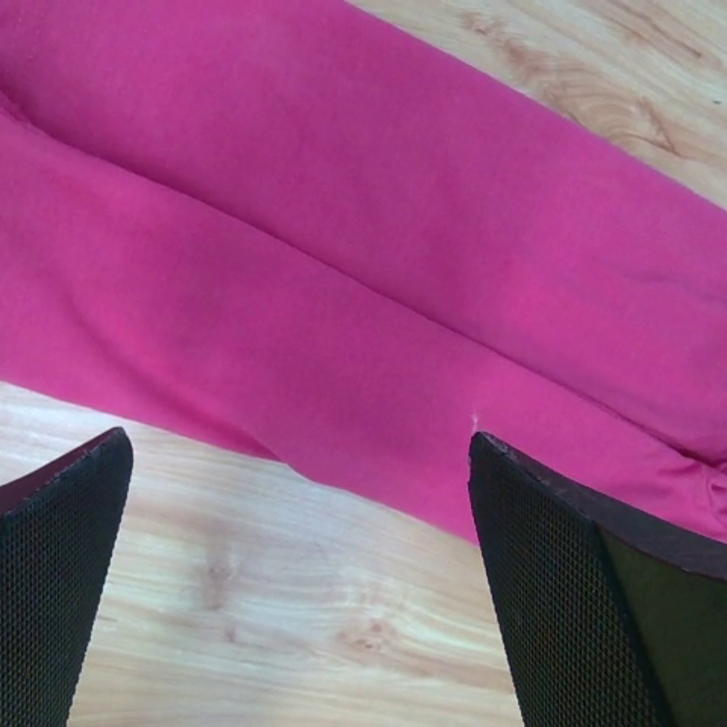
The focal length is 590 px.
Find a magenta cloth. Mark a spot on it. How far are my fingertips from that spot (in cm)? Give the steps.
Where the fingertips would meet: at (298, 449), depth ≈ 14.9 cm
Magenta cloth: at (259, 227), depth ≈ 25.9 cm
Ahead = object depth - fingertip depth = 25.9 - 14.9 = 11.0 cm
Right of the fingertips ≈ -1.8 cm
Down from the fingertips ≈ -8.2 cm
Distance = sqrt(ahead^2 + right^2 + down^2) = sqrt(11.0^2 + (-1.8)^2 + (-8.2)^2) = 13.8 cm
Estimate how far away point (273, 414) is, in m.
0.274
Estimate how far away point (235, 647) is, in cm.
30.4
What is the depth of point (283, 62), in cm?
24.7
